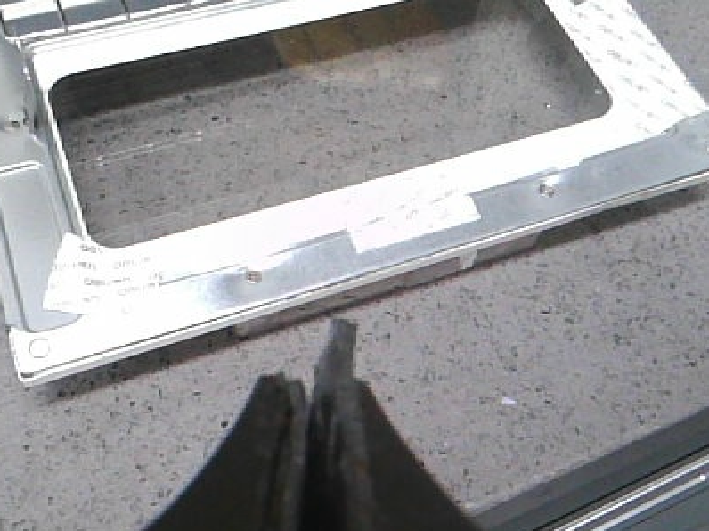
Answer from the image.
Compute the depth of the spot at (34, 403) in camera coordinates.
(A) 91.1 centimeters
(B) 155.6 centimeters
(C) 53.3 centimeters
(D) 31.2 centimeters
D
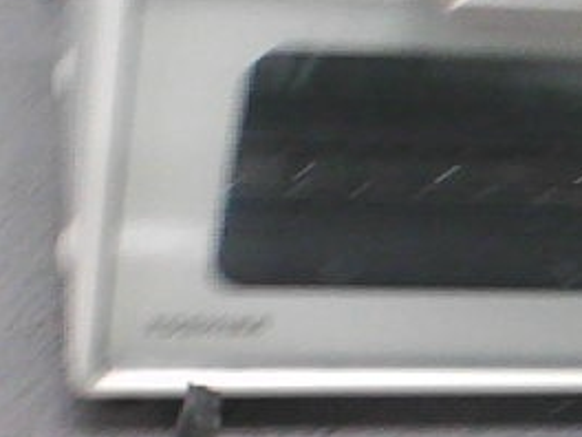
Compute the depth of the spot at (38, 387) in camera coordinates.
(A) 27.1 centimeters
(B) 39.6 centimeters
B
